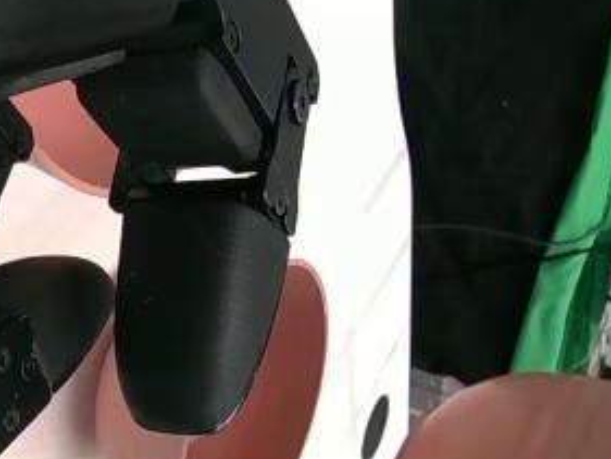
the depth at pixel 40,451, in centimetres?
approx. 28.9 cm
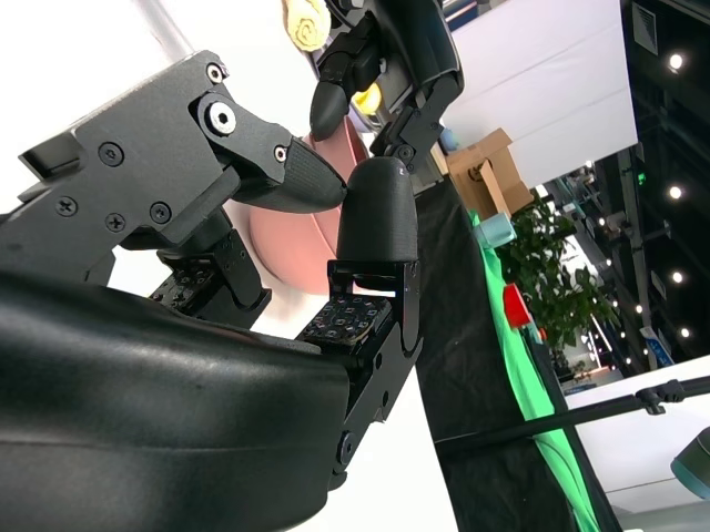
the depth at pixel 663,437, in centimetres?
approx. 160.3 cm
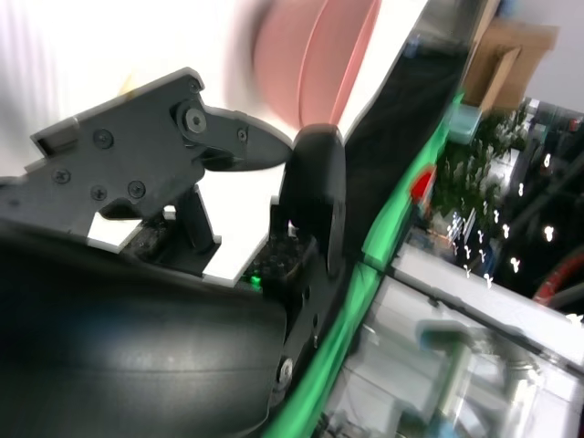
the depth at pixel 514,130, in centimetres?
approx. 326.3 cm
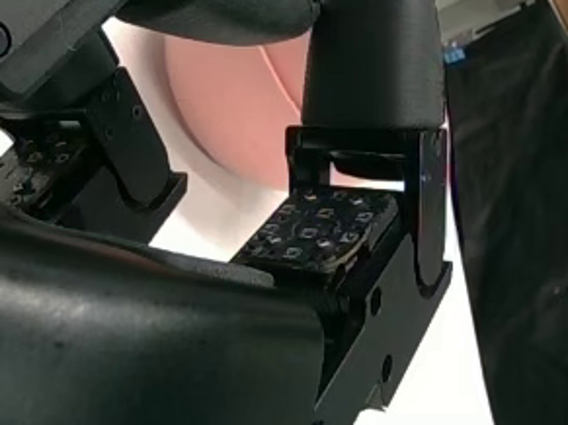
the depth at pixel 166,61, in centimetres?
approx. 30.2 cm
